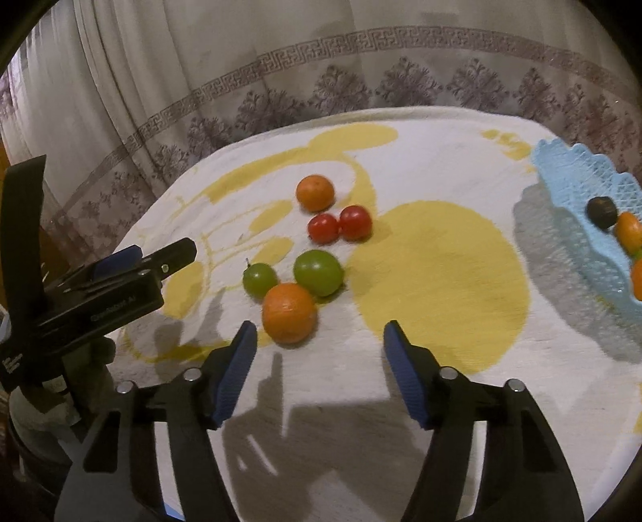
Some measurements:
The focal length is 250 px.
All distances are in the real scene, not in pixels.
A straight line from point (368, 468) to point (225, 251) would be 23.7 cm long.
The estimated depth of point (225, 251) from the camera is 25.4 cm.
Measured from the camera, point (368, 468) is 9.6 cm away.
The vector from point (372, 306) to point (415, 318) has a length of 3.0 cm.
A string stretched from point (358, 391) to point (421, 96) would measure 54.5 cm.
